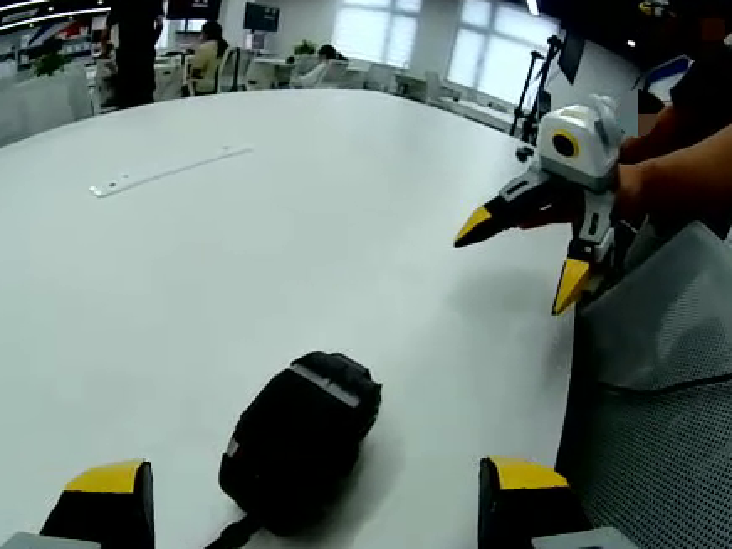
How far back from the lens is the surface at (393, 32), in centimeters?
I'd say 494 cm.

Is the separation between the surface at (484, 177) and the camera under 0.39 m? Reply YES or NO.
NO

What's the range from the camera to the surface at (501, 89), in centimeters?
Estimated at 468 cm.

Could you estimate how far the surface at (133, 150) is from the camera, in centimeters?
The surface at (133, 150) sits about 53 cm away.

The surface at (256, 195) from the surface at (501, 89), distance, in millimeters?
I'd say 5526 mm.

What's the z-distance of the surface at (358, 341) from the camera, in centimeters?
That's 28 cm.

